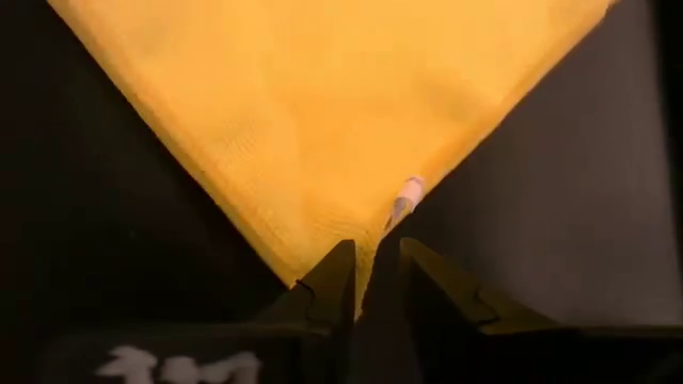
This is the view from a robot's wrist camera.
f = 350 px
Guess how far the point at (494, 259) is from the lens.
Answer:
About 0.182 metres from the camera.
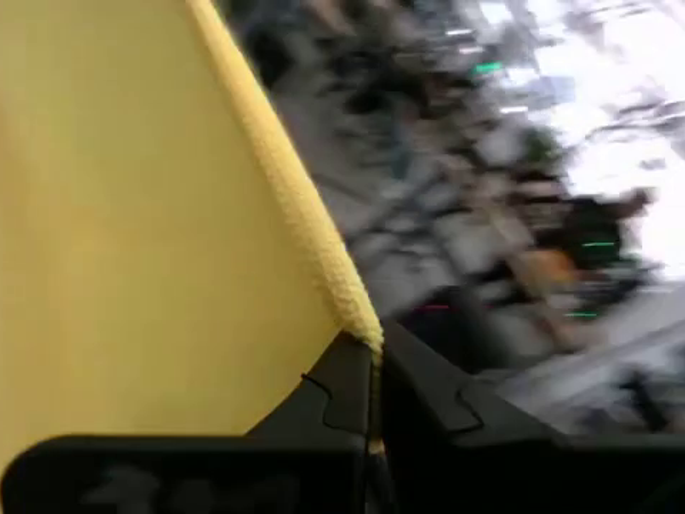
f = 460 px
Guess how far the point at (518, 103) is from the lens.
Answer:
About 2.867 metres from the camera.
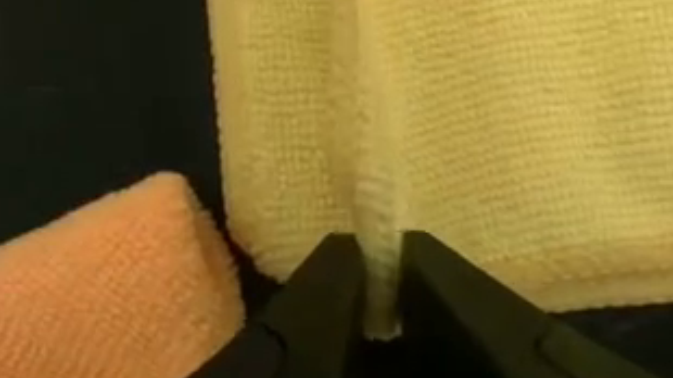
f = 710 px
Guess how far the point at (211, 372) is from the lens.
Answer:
About 0.065 metres from the camera.
